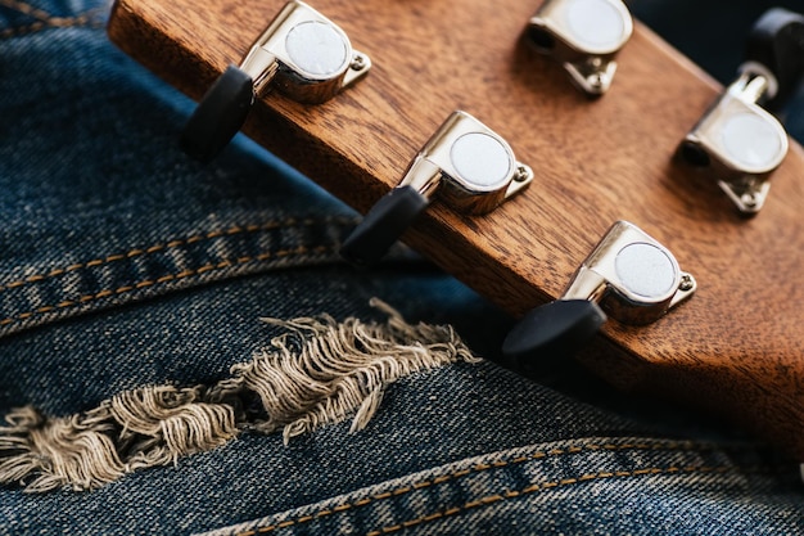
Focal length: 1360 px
The guitar tuning peg near [446, 178] appears at a camera distance of 23.9 cm.
